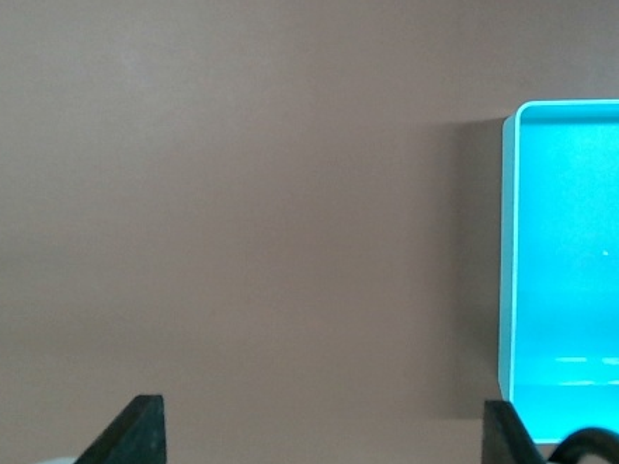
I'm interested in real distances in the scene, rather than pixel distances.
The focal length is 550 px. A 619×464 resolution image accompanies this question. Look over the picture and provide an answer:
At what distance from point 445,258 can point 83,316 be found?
418mm

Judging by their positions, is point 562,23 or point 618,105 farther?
point 562,23

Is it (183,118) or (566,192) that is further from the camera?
(183,118)

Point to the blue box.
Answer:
(507,253)

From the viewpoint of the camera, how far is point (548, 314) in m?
0.57

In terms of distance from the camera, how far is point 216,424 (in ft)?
2.14

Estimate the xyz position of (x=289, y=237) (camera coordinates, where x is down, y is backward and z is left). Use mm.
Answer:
(6, -601, 20)

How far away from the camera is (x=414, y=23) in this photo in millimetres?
543

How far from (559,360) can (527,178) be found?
206 mm

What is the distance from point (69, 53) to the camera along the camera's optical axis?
60.3 cm

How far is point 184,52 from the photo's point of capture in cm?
58.4

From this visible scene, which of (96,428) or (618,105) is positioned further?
(96,428)

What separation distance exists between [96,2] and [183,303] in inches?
13.33

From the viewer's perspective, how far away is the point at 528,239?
559 mm

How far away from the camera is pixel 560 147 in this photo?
1.765ft

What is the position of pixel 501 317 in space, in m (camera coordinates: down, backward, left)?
(0.088, -0.544, -0.197)

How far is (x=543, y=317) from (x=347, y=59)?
0.35 metres

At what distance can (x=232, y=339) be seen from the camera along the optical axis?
0.63 metres
